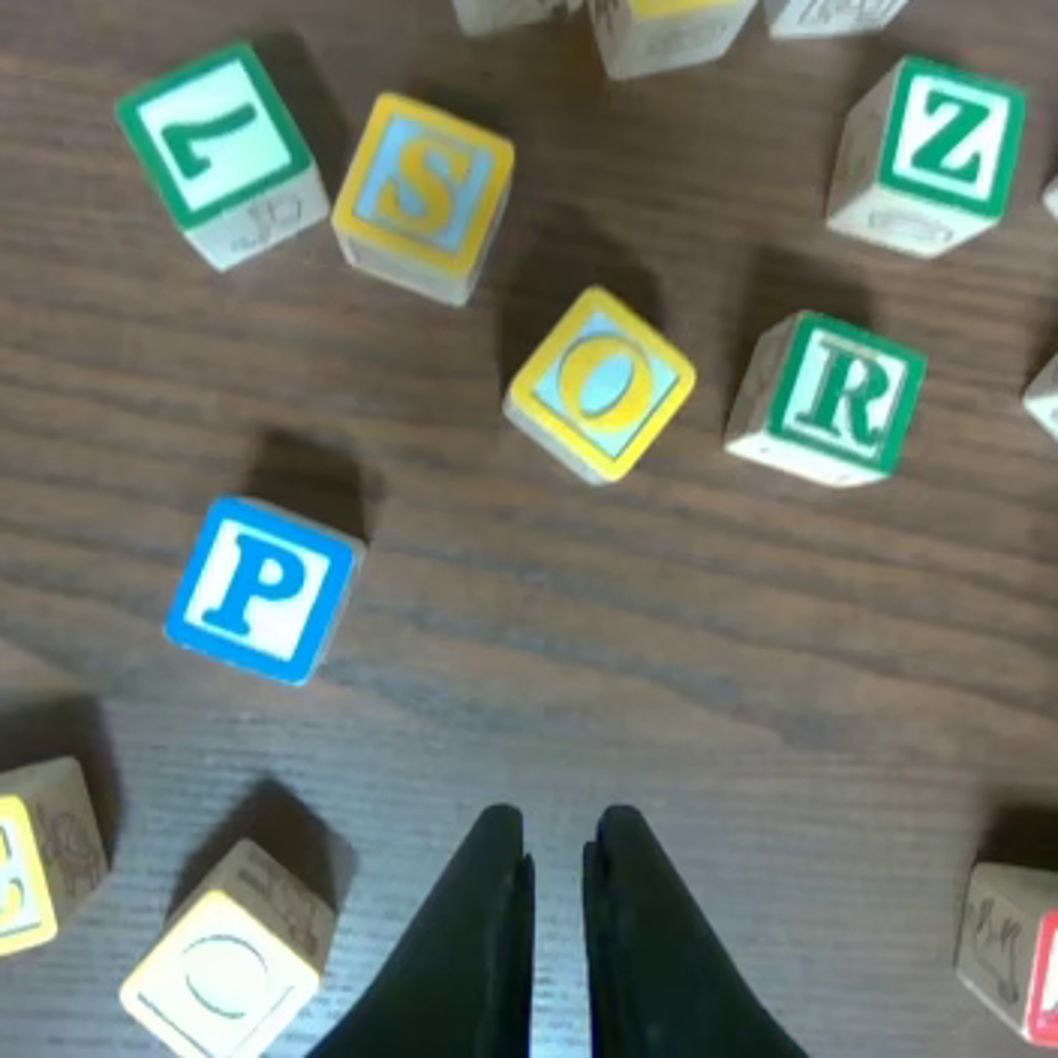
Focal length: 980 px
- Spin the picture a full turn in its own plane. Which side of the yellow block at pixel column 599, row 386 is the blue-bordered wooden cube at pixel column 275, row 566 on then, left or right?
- Left
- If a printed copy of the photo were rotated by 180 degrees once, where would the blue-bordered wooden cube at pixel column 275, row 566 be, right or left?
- Right
